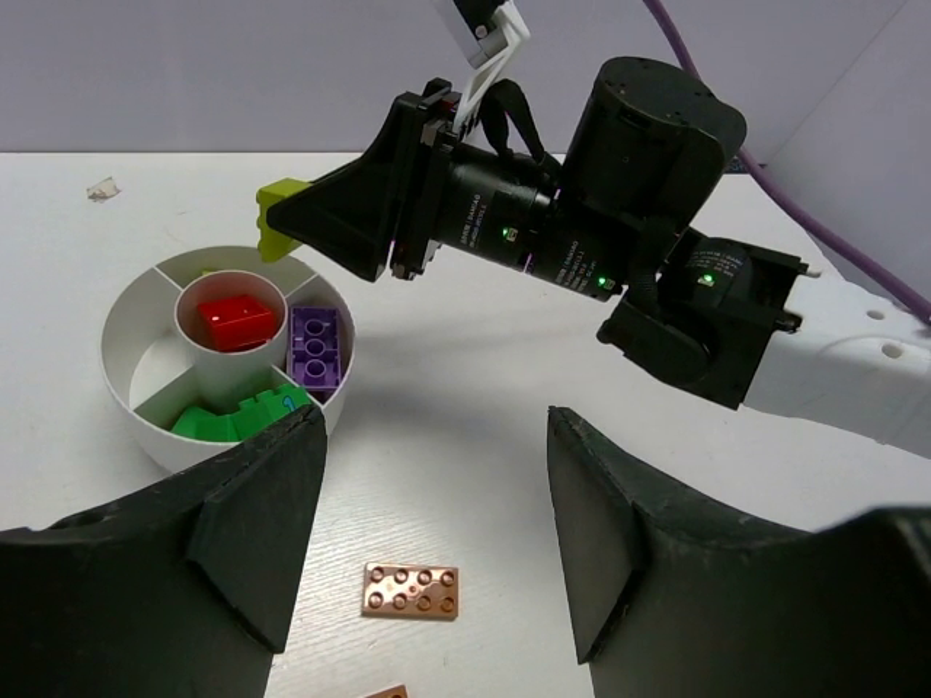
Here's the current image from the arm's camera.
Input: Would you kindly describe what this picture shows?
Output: A robot arm with a black gripper holds a yellow-green block near a round, divided white container of colourful toy bricks on a white table, with a copper-coloured brick lying between the dark gripper fingers in the foreground.
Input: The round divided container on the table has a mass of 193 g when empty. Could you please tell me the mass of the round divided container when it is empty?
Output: Its mass when empty is 193 g.
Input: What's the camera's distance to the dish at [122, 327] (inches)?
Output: About 14.0 inches
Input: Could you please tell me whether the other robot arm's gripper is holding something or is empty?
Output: It is holding a block.
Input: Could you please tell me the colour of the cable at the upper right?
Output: The cable is purple.
